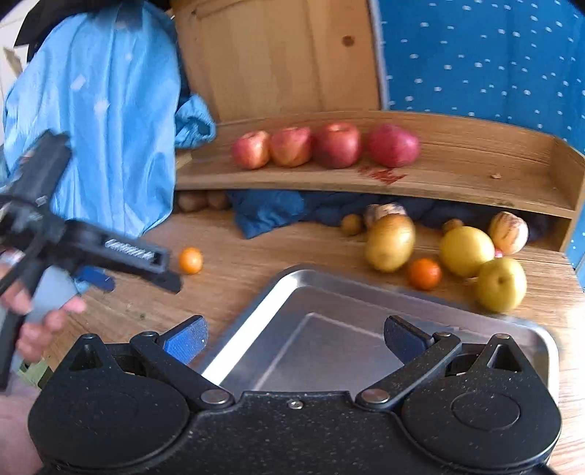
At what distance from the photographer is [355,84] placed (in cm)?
34.4

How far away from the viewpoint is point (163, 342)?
87 mm

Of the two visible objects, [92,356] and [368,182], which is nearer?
[92,356]

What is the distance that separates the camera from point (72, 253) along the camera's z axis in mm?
139

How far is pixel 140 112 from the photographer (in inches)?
15.23

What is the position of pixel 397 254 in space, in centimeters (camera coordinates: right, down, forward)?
(10.3, 0.3, 26.4)

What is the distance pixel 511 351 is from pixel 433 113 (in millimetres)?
363

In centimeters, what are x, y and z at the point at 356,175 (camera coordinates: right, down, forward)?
(8.0, -9.9, 34.2)

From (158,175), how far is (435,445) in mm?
500

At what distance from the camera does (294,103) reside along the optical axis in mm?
402

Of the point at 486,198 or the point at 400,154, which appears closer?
the point at 486,198

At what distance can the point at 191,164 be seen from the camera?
50.1cm

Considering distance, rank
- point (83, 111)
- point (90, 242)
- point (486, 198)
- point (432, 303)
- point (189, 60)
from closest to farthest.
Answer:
point (90, 242) → point (432, 303) → point (486, 198) → point (83, 111) → point (189, 60)

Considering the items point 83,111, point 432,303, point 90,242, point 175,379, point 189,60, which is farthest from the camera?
point 189,60

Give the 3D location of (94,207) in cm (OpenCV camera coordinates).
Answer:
(-33.0, -7.2, 35.5)

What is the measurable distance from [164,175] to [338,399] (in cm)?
47.3

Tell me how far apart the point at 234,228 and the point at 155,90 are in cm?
30.8

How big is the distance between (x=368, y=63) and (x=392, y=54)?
41 millimetres

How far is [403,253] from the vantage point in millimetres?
265

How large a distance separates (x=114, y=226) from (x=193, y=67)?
32.8 centimetres

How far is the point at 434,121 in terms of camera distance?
1.048ft

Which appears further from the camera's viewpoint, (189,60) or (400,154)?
(189,60)

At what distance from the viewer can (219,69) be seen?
1.303 ft
